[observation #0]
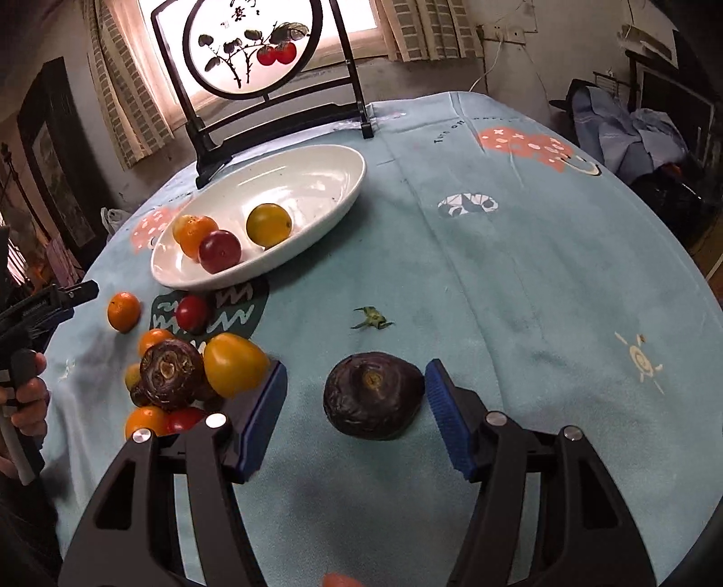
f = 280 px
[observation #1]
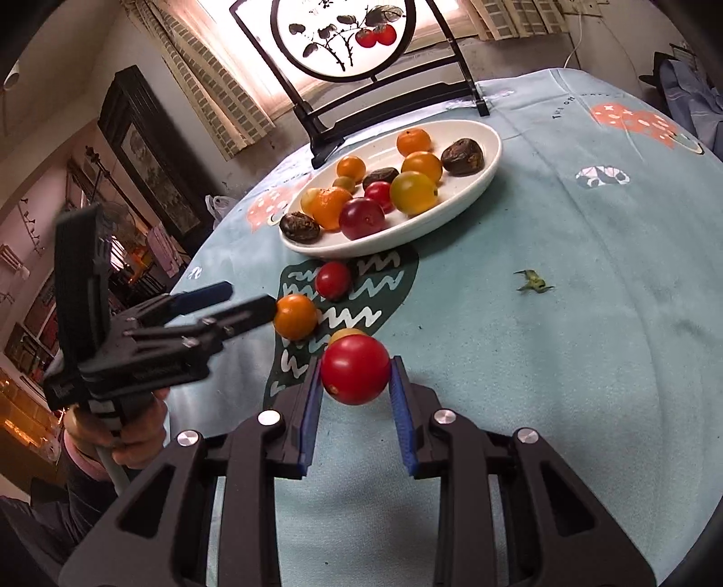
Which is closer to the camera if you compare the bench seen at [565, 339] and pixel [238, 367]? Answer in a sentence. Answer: Out of the bench seen at [565, 339] and pixel [238, 367], closest to the camera is the bench seen at [565, 339].
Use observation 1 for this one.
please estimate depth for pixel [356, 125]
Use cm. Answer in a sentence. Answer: Pixel [356, 125] has a depth from the camera of 50.3 centimetres.
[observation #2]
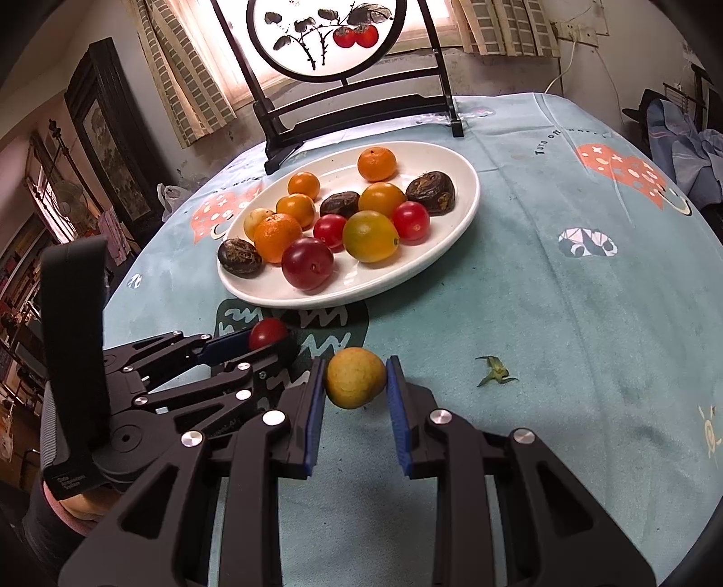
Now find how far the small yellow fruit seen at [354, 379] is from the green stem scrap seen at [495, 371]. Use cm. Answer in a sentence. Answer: The segment joining the green stem scrap seen at [495, 371] and the small yellow fruit seen at [354, 379] has a length of 8.2 centimetres.
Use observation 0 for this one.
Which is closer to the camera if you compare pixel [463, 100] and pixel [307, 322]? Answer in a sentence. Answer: Measured from the camera, the closer of pixel [463, 100] and pixel [307, 322] is pixel [307, 322].
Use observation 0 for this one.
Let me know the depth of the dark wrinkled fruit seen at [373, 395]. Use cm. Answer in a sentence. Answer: The photo places the dark wrinkled fruit seen at [373, 395] at a depth of 11.6 centimetres.
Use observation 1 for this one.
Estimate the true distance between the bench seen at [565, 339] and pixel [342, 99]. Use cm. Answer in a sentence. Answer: The real-world distance between the bench seen at [565, 339] and pixel [342, 99] is approximately 56.1 centimetres.
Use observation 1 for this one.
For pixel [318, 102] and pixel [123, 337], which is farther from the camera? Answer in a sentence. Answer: Looking at pixel [318, 102] and pixel [123, 337], the one further back is pixel [318, 102].
